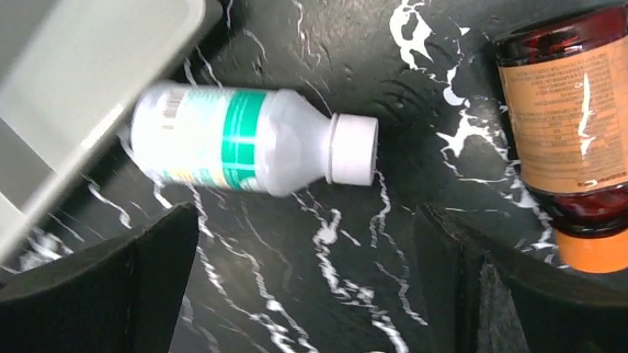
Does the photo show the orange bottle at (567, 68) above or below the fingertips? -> above
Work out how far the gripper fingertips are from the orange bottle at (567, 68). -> 9.9 cm
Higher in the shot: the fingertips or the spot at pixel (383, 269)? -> the fingertips
